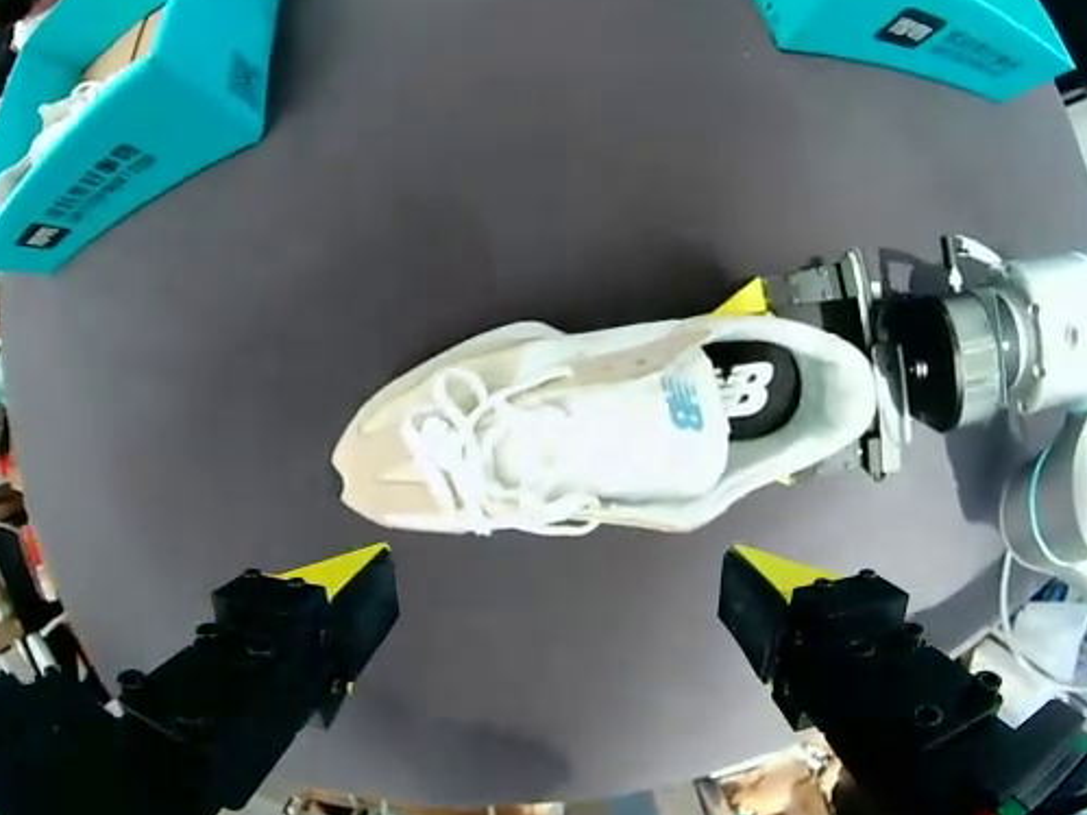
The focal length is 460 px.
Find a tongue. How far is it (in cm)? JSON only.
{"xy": [641, 439], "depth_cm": 19.1}
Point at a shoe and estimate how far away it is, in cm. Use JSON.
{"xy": [545, 432], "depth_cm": 19.3}
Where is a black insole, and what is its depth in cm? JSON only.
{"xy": [756, 373], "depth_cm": 24.8}
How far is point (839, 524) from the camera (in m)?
0.298
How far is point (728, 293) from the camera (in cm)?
28.4
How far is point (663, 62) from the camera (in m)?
0.271
